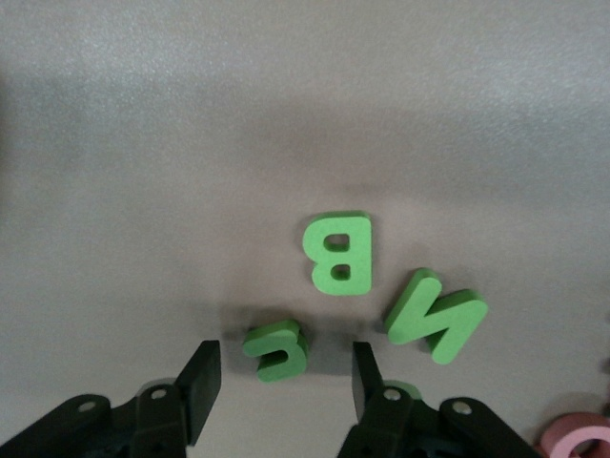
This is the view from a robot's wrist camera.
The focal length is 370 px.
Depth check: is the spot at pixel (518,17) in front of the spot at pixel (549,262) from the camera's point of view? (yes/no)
Yes.

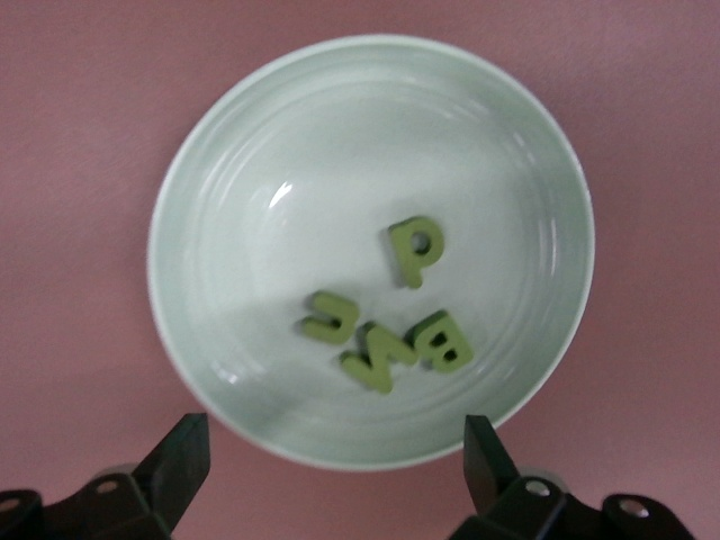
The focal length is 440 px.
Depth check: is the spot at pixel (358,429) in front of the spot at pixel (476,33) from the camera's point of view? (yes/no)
No.

